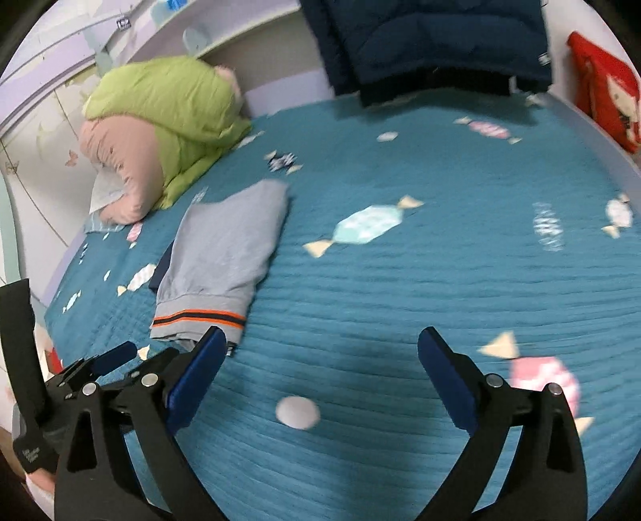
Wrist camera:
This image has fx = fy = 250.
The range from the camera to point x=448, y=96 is 23.5 in.
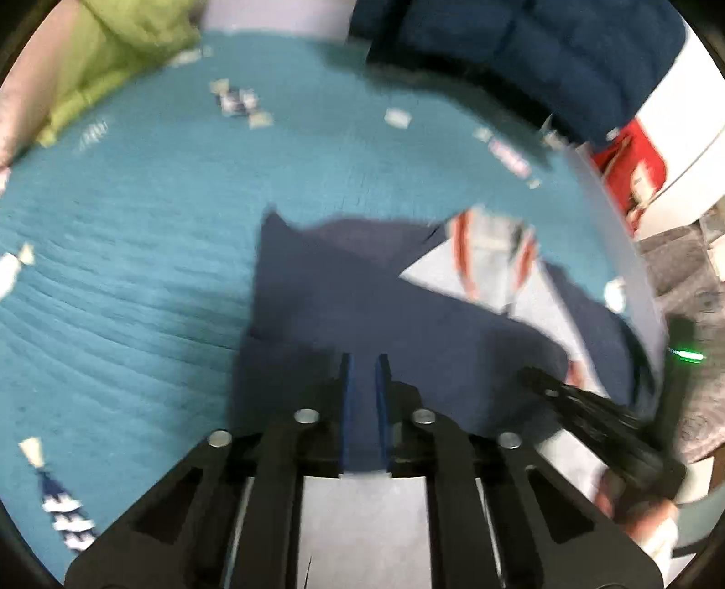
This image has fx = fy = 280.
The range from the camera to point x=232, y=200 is 9.6 in.
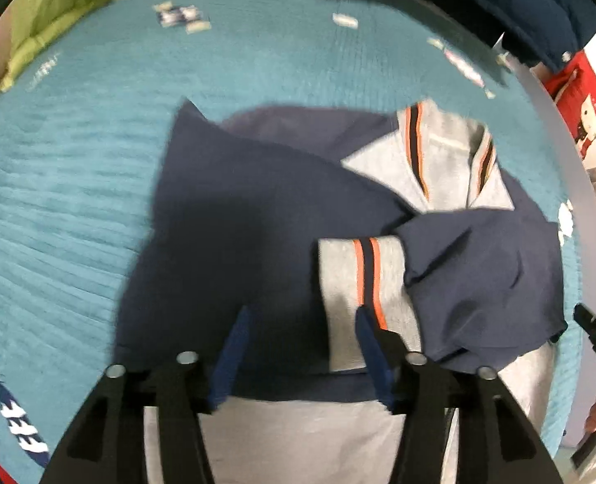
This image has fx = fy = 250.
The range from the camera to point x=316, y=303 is 6.3 in.
